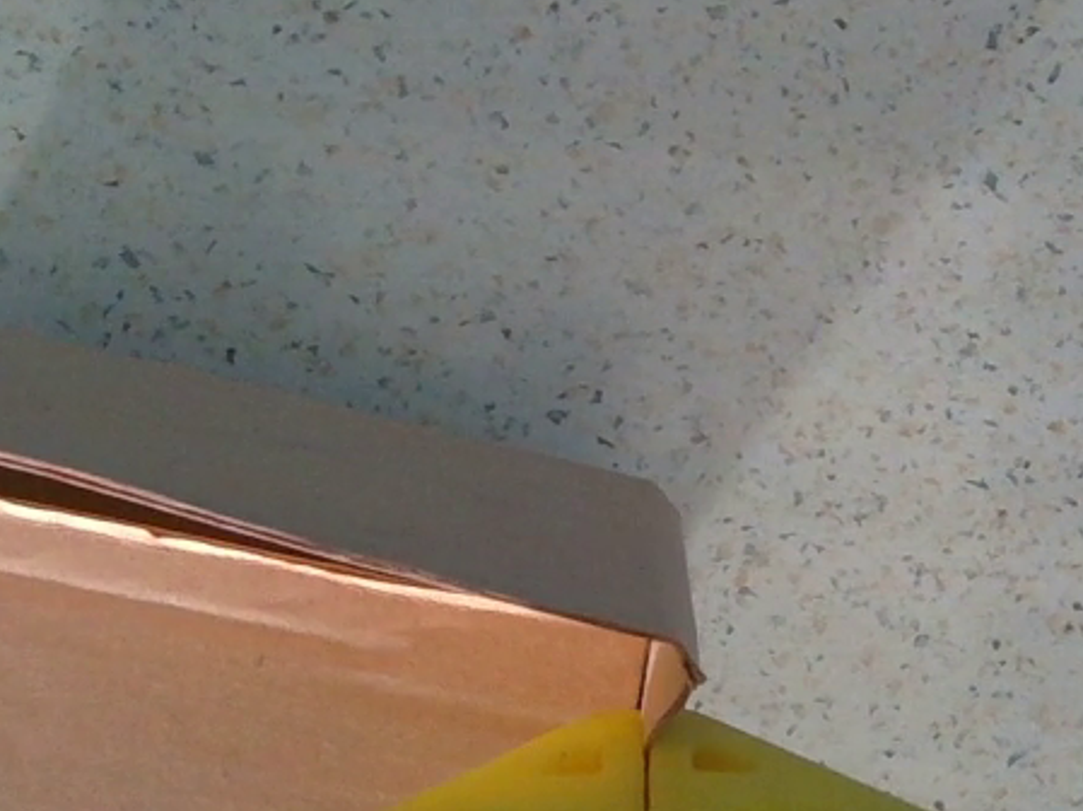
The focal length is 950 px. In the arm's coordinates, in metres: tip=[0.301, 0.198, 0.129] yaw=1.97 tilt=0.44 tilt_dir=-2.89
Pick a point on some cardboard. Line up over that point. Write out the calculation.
Cardboard: pixel (186, 619)
Going straight down, the gripper lands at: (608, 554)
Error right in the picture ≈ -0.050 m
Error up in the picture ≈ 0.012 m, ignoring height (the point only appears below the landing spot because of the viewpoint)
Picture right, in the arm's axes = (cos(yaw), sin(yaw)) = (cos(1.97), sin(1.97)) = (-0.389, 0.921)
Picture up, in the arm's axes = (-sin(yaw), cos(yaw)) = (-0.921, -0.389)
Move = error right · picture right + error up · picture up = -0.050 · (-0.389, 0.921) + 0.012 · (-0.921, -0.389) = (0.008, -0.051) m
Goal = tip + move = (0.301, 0.198) + (0.008, -0.051) = (0.309, 0.147) m
Length of the move = √(0.008² + (-0.051)²) = 0.052 m
Lined up before the move (within 0.02 m)? 0.052 ≥ 0.02, so no
